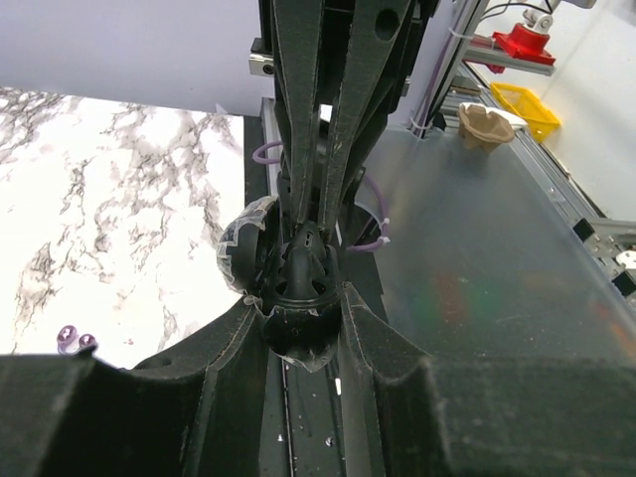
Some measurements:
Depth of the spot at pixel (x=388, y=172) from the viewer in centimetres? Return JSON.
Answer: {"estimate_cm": 63.8}
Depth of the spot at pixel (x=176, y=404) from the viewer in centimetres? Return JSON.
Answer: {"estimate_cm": 5.1}
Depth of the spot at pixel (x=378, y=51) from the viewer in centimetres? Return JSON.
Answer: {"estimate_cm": 13.3}
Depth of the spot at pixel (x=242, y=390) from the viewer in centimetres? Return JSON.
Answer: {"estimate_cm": 9.3}
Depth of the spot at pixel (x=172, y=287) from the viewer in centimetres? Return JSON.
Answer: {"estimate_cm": 40.7}
